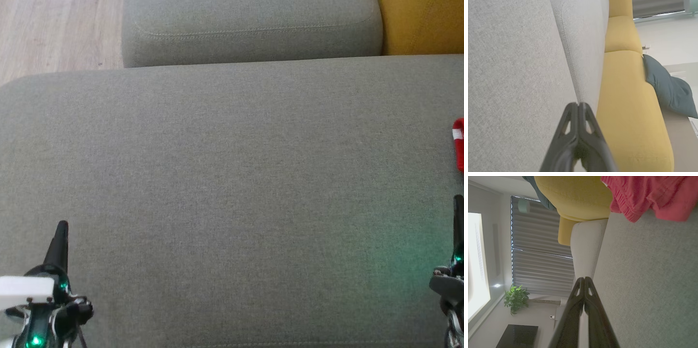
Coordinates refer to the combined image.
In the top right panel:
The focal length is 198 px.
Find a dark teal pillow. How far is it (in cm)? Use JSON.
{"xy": [670, 88], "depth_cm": 130.4}
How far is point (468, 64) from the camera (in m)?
0.158
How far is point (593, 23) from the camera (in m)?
0.952
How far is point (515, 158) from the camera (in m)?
0.206
